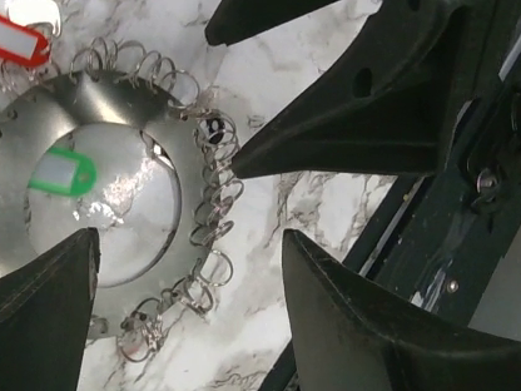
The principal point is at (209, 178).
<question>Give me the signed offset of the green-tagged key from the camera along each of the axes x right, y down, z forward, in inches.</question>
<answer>(-2.9, -0.1, 9.7)</answer>
